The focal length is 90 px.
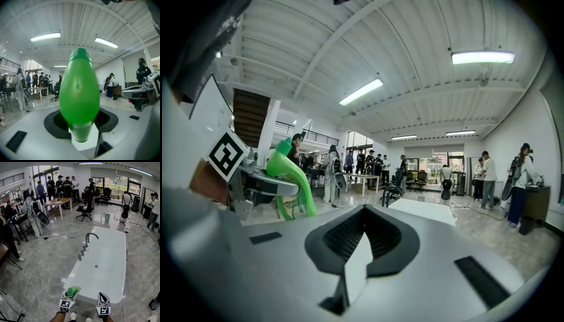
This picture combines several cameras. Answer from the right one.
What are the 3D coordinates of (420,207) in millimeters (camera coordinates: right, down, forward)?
(714, 643, 1031)

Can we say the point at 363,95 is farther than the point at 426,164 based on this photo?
No

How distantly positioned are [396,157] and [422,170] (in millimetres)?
1567

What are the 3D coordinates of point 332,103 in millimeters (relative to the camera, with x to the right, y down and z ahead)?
(-986, -1684, 2614)

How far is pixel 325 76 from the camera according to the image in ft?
5.318

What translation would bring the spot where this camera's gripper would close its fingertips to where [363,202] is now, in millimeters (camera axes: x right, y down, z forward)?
(-12, 1294, 2605)

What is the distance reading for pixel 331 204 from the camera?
2274 mm

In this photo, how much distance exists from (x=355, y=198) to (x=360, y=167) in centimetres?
187.3

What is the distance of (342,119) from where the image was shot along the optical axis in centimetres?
351.6

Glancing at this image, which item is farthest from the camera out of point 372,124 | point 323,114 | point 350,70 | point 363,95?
point 372,124

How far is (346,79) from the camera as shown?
1.759m

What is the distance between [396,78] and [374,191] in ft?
13.759

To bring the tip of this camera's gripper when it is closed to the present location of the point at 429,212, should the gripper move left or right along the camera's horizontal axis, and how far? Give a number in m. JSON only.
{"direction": "right", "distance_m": 0.753}

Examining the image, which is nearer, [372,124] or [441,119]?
[441,119]

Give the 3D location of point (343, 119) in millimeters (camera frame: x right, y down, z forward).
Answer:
(-838, -1481, 3539)

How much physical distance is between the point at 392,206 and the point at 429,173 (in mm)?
4389

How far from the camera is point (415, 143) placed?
15.165ft

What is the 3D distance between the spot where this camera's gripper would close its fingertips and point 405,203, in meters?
1.382

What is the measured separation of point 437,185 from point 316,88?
6.219 meters

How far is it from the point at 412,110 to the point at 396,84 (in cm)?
117.7

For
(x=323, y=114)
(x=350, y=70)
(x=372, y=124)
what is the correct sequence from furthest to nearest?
1. (x=372, y=124)
2. (x=323, y=114)
3. (x=350, y=70)

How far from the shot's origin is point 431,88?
5.186 ft

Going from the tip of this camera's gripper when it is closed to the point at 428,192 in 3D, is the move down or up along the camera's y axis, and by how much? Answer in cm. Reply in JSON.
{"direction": "down", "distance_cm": 165.6}

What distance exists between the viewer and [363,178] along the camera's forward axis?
10.371 feet

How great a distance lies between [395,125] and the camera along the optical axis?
3.810 m

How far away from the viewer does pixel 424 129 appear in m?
3.343
